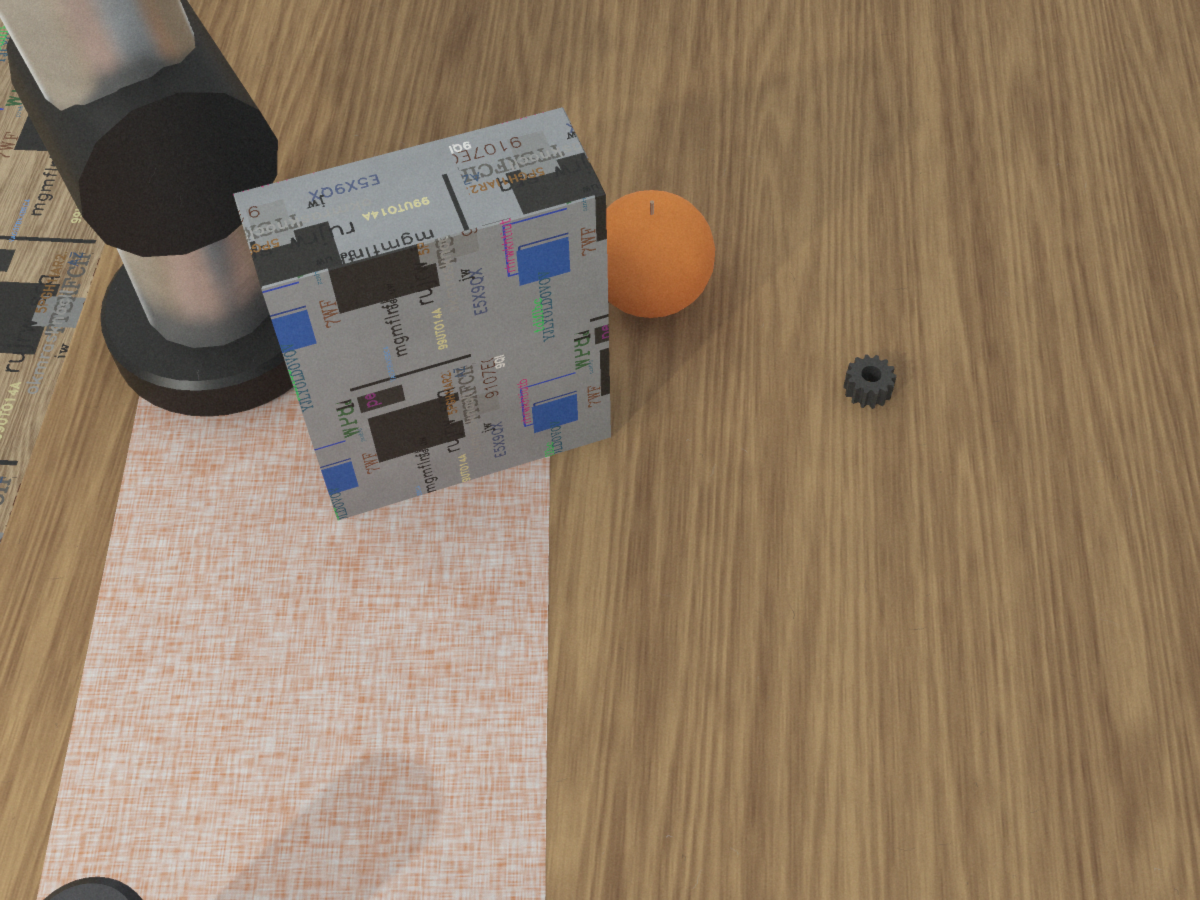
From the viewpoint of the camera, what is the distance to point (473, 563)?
826 mm

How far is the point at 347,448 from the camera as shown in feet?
2.591

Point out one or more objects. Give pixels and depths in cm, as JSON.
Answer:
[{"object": "box", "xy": [440, 307], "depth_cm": 72.3}]

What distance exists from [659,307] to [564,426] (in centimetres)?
10.2

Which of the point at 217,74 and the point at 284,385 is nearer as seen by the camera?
the point at 217,74

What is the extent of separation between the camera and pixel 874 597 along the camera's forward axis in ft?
2.659

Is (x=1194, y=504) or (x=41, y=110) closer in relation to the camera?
(x=41, y=110)

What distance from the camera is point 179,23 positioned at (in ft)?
2.342

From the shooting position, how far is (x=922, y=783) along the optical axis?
0.750 metres

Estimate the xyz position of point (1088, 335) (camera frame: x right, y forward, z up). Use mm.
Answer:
(307, 910, 72)

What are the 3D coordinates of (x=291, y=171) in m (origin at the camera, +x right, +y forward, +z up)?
(-0.213, 1.001, 0.193)

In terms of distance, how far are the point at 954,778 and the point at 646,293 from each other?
0.332 meters

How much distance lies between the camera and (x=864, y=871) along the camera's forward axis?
2.379ft

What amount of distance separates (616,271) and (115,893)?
1.496 feet

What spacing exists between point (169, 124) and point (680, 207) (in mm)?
312

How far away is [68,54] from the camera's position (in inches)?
26.79

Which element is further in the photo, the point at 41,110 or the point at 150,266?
the point at 150,266

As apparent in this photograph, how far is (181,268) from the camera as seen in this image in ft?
2.667
